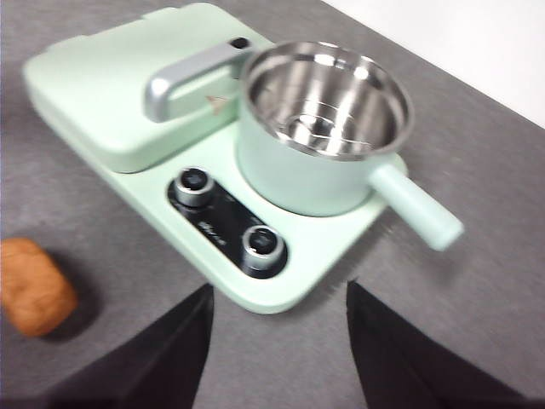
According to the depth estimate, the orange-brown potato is 29 centimeters from the camera.
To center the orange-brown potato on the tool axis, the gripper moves 18 centimeters to the left and 10 centimeters down.
